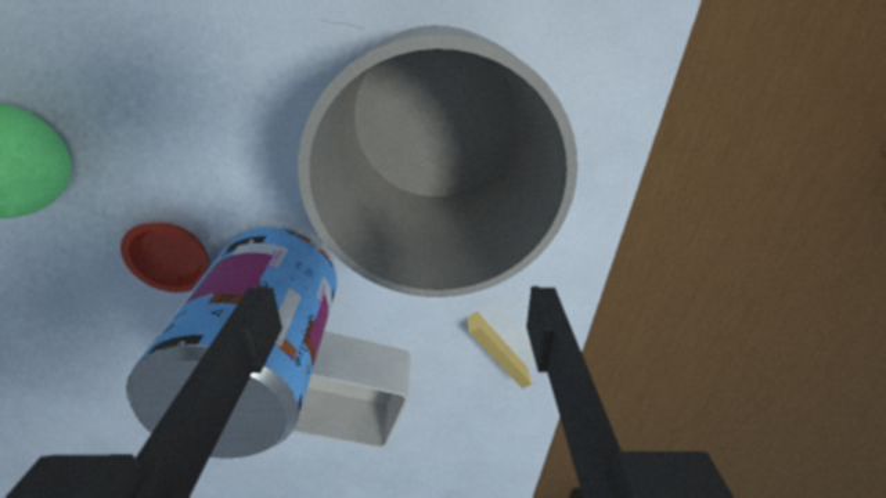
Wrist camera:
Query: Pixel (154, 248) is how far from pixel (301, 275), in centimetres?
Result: 10.7
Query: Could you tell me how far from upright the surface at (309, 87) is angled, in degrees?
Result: 90
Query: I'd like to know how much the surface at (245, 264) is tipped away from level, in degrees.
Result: 90
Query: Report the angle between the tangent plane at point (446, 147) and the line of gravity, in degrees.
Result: 90
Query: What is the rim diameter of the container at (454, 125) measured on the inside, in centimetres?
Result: 9.4
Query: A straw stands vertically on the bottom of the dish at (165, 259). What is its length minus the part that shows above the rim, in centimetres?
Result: 0.8
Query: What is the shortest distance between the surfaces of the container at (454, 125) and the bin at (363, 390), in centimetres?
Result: 11.9
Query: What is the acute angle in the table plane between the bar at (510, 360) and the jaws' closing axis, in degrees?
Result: 54
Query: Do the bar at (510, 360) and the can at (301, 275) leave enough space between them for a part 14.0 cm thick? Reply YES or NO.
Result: NO
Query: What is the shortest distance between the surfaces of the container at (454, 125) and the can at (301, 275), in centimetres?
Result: 5.5
